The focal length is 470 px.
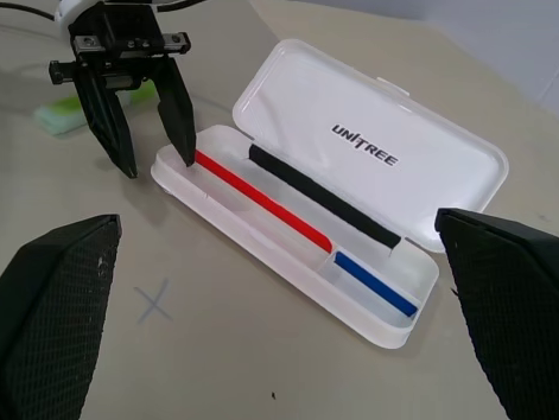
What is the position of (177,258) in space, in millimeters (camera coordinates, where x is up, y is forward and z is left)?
(-27, 267, 59)

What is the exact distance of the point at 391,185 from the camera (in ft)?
1.09

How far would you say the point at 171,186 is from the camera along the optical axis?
0.30 metres

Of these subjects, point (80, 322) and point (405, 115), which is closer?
point (80, 322)

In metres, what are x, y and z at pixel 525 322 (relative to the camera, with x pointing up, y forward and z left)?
(-0.017, 0.075, -0.038)

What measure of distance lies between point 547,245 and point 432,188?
259 mm

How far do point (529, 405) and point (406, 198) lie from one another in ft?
0.87

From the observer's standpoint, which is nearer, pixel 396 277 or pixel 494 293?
pixel 494 293

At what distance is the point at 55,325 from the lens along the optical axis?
2.63 inches

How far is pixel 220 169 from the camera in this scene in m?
0.33

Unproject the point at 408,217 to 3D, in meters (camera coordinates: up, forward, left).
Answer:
(-0.005, 0.330, -0.088)

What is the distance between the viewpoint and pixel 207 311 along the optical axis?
0.810 feet

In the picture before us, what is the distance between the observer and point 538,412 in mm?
72

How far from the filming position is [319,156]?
34.4 centimetres

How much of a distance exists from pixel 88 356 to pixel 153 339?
15.1cm

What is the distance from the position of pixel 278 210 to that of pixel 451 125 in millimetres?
131

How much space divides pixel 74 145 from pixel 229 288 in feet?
0.51

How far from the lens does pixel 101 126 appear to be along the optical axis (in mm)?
283

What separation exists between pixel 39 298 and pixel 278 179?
292 mm

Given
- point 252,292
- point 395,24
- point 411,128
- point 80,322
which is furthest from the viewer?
point 395,24

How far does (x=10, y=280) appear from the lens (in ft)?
0.22

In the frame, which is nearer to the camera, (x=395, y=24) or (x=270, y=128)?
(x=270, y=128)

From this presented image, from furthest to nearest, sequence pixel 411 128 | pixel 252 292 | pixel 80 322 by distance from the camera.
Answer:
pixel 411 128
pixel 252 292
pixel 80 322
